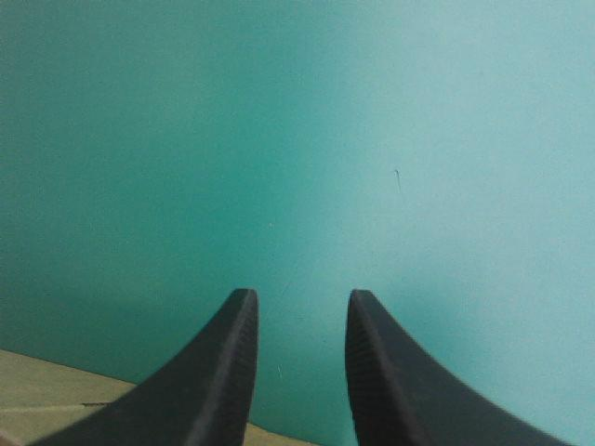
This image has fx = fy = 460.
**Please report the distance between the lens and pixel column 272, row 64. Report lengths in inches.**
14.1 in

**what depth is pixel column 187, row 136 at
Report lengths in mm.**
364 mm

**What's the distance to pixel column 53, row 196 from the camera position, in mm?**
385 mm

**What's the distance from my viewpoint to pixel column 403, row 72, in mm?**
331 mm

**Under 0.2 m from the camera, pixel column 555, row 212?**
no

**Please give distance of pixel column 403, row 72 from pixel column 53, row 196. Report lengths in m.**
0.297 m

